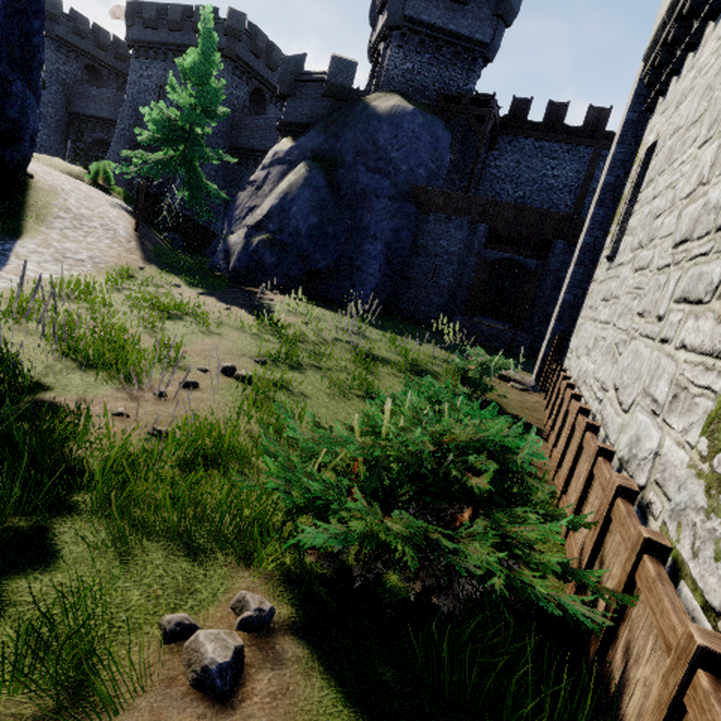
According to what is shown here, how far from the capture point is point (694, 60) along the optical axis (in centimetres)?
826

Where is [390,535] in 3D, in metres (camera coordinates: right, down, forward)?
(0.18, 1.08, 3.05)

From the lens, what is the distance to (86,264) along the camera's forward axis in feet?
44.3

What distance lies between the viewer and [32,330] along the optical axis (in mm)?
7180

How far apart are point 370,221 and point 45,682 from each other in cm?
2043

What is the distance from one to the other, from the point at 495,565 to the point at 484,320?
19.3 m

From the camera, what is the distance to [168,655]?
267 cm

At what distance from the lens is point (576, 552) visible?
190 inches

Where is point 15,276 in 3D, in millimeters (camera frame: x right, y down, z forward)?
(-7949, -1948, 10386)

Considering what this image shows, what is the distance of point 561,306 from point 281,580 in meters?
11.4

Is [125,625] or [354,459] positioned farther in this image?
[354,459]

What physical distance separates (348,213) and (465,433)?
1852 cm

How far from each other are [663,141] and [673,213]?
11.3ft

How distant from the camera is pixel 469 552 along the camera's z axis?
3158mm

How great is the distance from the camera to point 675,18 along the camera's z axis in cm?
916

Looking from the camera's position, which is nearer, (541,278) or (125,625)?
(125,625)

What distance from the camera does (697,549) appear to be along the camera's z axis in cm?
296

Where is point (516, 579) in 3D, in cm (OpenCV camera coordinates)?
(95, 134, 309)

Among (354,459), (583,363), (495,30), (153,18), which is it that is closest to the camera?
(354,459)

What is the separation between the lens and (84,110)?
4364 centimetres

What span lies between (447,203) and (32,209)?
53.8 feet

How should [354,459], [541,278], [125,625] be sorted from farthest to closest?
[541,278]
[354,459]
[125,625]

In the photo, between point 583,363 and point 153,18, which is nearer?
point 583,363
